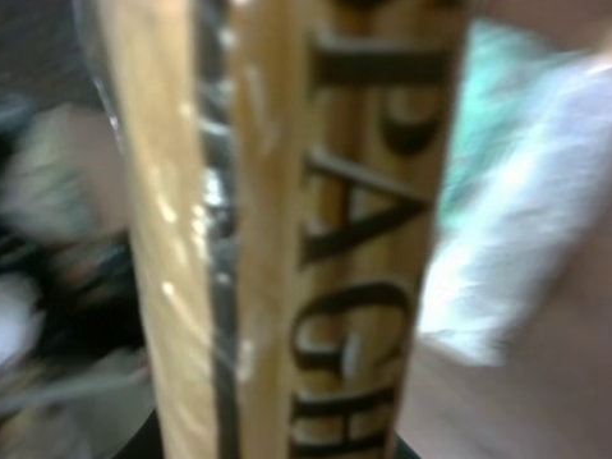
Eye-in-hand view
The camera sees the surface at x=486, y=67 at a depth of 27cm.
The range from the camera to the surface at x=111, y=302 is 42cm.
The depth gap between the surface at x=562, y=232 and the farther surface at x=15, y=303 is 8cm.
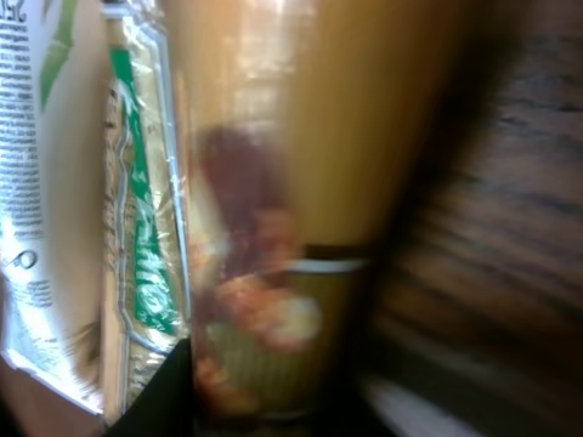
The camera sees the surface at x=446, y=41 at a depth of 7cm.
The range from the camera to the surface at x=527, y=264 is 7cm.
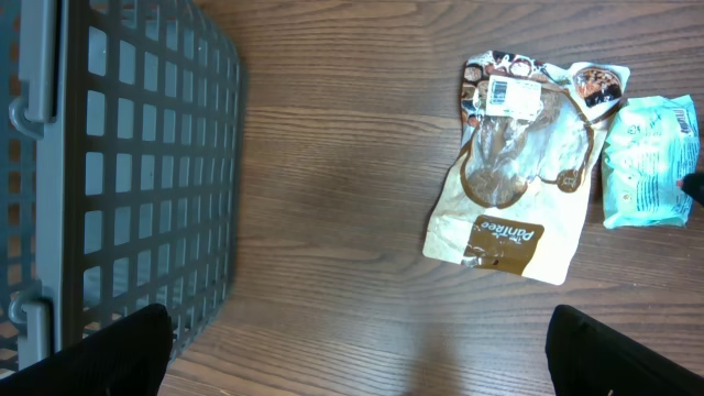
The camera sees the surface at x=539, y=35 at a depth of 37cm.
The range from the camera to the surface at x=127, y=46 is 24cm.
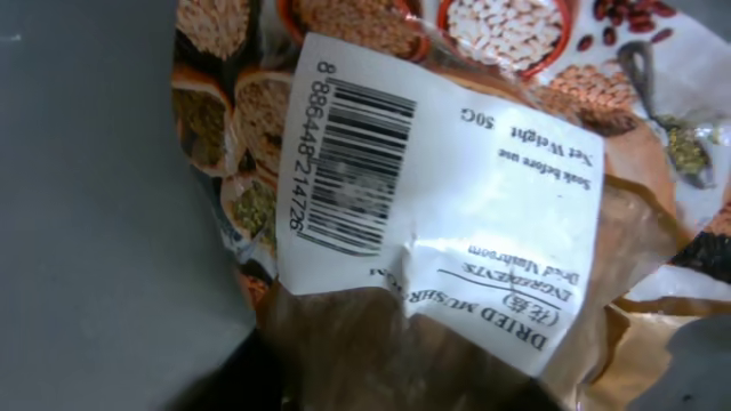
The camera sees the surface at x=85, y=224 at a depth of 9cm.
The range from the camera to the surface at x=289, y=335 is 7cm.
